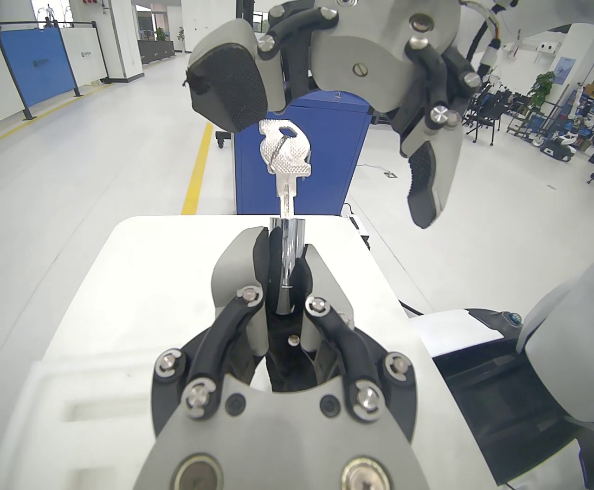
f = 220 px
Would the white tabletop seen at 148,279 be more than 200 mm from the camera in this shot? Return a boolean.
true
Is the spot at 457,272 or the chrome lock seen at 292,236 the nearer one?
the chrome lock seen at 292,236
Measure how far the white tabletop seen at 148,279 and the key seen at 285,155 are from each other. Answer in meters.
0.410 m
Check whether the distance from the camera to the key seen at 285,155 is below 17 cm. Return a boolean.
true
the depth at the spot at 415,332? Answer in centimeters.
39.2 cm
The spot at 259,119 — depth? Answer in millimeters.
139 mm
